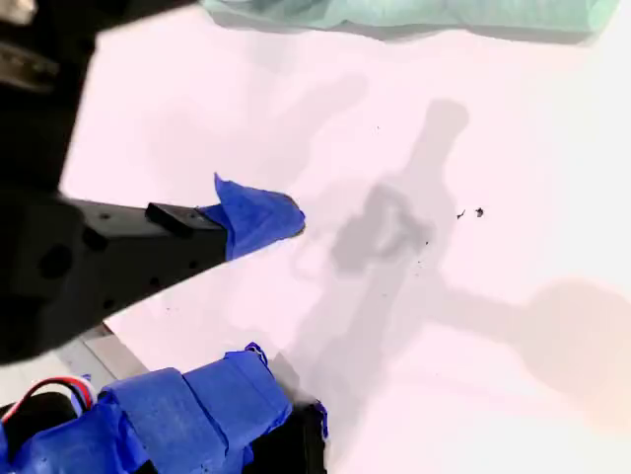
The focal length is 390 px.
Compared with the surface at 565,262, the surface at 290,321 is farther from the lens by 7.8 centimetres.
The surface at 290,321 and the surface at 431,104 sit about 11.9 centimetres from each other.
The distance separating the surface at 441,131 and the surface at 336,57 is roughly 6.2 centimetres.
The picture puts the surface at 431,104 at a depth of 14.1 centimetres.
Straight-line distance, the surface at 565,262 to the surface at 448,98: 6.7 centimetres.
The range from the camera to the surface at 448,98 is 13.7 centimetres.
